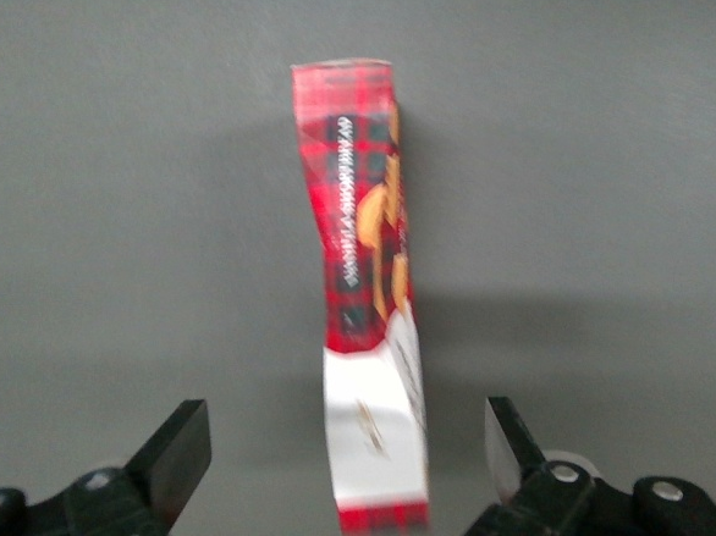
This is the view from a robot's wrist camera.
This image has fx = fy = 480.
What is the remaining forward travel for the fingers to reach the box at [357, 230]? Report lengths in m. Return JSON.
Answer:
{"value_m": 0.04}
